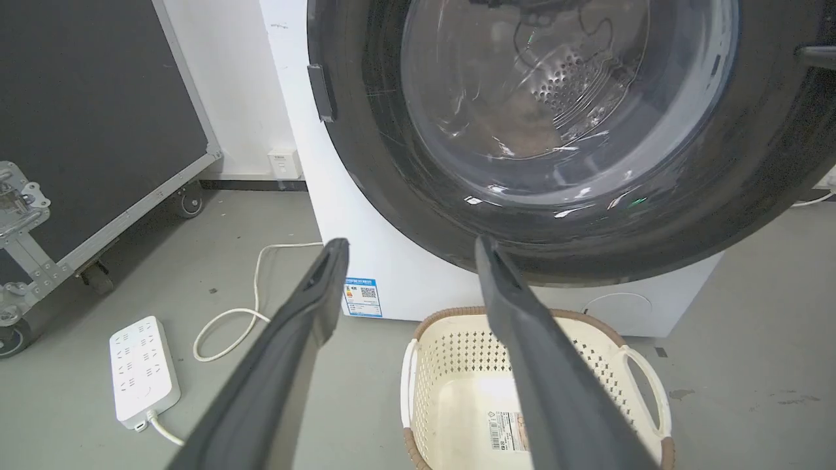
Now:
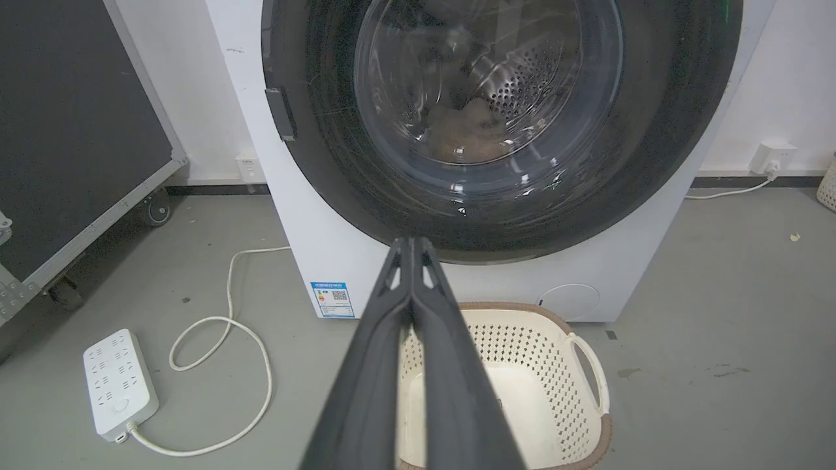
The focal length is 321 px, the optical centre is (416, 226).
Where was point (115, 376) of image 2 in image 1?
[139, 362]
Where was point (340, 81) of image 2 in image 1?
[386, 60]
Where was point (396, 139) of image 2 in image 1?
[439, 126]
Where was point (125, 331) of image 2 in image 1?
[152, 319]
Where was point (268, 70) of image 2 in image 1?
[312, 41]
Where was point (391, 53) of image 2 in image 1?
[441, 32]
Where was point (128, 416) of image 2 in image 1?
[149, 404]
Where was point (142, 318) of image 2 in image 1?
[169, 306]
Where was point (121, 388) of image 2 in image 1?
[144, 375]
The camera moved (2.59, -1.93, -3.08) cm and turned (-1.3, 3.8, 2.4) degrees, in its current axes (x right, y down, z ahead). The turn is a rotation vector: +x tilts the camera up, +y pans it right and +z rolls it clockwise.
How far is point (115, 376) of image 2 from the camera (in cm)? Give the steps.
Match in image 1: (139, 362)
Lens distortion: too large to triangulate
Depth: about 60.5 cm
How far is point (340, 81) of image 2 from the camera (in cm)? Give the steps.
Match in image 1: (386, 60)
Lens distortion: small
Corrected for the turn = (386, 60) rotated by (1.3, -3.8, -2.4) degrees = (357, 51)
Disparity in y = 51 - 81 = -30 px
Pixels from centre = 51 - 226 = -175 px
Depth = (focal length * move down - pixels from centre * move ahead) / disparity = (321 * (-1.93) - (-175) * (-3.08)) / (-30) = (-619.53 - 539) / (-30) = -1158.53 / (-30) = 38.6 cm
